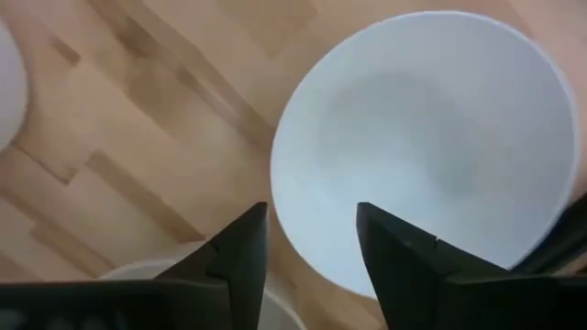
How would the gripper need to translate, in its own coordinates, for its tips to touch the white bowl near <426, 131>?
Right 3.3 inches / up 0.1 inches / forward 4.2 inches.
